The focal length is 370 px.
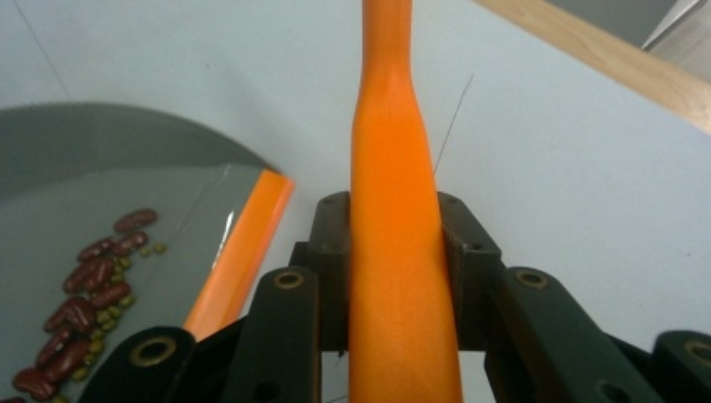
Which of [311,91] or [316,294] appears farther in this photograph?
[311,91]

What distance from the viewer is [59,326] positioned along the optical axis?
0.458 feet

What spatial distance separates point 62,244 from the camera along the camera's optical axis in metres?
0.163

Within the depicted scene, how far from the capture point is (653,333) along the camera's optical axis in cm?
15.5

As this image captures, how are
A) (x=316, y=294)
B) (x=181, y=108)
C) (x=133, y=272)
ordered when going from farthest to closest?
(x=181, y=108), (x=133, y=272), (x=316, y=294)

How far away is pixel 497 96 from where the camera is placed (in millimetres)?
237

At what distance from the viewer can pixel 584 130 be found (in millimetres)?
223

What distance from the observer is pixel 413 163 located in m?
0.100

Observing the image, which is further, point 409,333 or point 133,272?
point 133,272

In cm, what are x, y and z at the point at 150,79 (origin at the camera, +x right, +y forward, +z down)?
(-12.9, 22.8, -7.6)

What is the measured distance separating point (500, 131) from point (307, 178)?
0.119 metres

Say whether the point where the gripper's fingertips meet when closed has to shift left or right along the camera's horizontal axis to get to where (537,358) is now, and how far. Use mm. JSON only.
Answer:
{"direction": "right", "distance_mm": 18}

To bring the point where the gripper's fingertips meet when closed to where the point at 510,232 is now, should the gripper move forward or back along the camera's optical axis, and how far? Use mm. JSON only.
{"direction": "forward", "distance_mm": 67}

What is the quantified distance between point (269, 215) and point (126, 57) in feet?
0.539

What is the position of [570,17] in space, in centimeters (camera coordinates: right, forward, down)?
(20.6, 34.5, -17.5)

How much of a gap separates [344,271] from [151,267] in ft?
0.394

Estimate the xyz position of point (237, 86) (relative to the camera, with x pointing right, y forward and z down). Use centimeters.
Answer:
(-7.4, 22.8, -7.2)

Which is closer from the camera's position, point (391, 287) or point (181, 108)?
point (391, 287)

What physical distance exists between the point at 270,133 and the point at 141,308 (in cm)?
10.8

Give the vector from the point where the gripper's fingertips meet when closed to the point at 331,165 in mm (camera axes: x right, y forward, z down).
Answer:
(-22, 84, -26)

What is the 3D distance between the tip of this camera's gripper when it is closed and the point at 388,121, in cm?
3.2

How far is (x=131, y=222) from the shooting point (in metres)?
0.170

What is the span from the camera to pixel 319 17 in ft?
0.903

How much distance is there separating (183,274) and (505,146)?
18.2cm

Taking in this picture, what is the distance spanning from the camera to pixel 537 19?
0.338 metres

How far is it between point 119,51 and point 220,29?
0.068 meters

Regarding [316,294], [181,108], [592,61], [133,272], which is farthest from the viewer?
[592,61]
